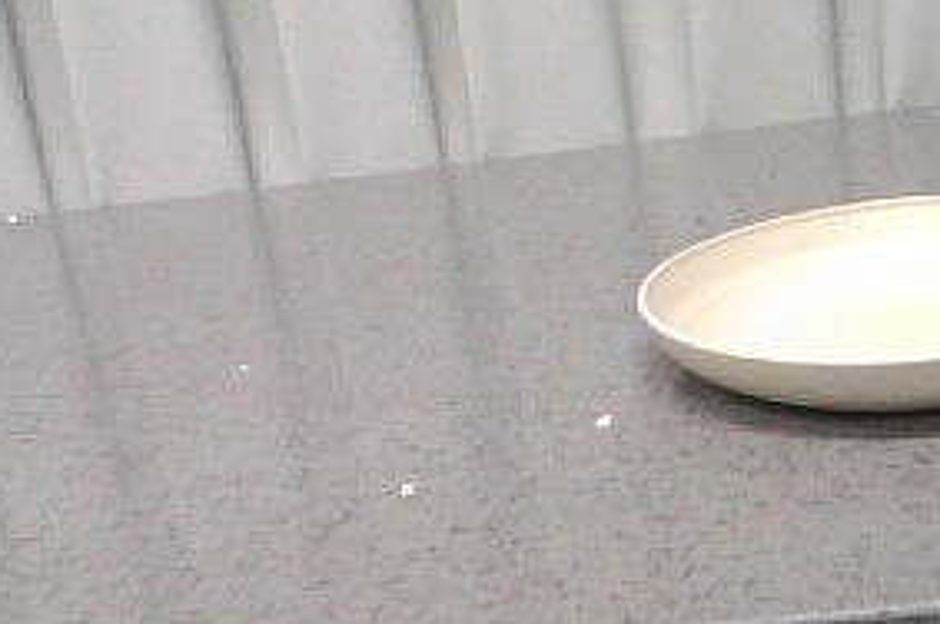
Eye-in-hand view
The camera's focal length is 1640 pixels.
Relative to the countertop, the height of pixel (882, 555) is 0.0 cm.
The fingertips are 13.4 cm off the countertop.
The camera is 20.0 cm above the countertop.
